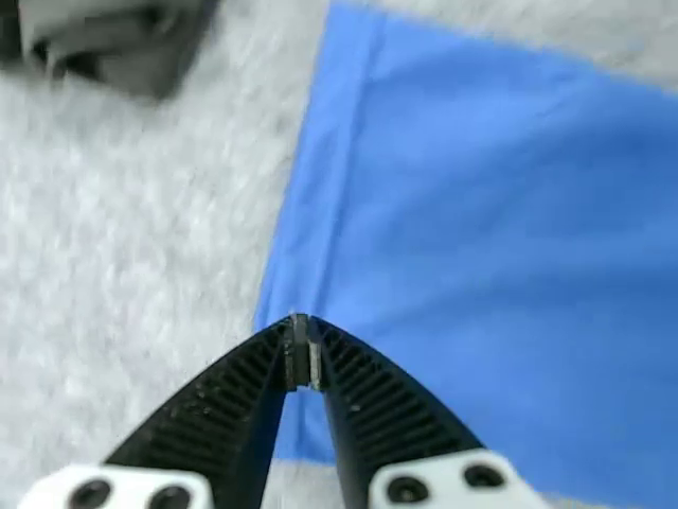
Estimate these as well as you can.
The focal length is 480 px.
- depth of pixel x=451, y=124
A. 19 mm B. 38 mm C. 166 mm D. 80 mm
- C
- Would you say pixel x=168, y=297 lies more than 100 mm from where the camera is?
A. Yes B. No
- A
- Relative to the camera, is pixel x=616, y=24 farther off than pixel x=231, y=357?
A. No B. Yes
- B
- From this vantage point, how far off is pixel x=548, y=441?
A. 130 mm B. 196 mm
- B
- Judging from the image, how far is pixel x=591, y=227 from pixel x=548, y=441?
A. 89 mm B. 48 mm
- A
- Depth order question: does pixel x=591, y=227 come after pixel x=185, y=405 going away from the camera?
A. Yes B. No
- A
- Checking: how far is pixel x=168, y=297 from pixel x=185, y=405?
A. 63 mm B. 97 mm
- B
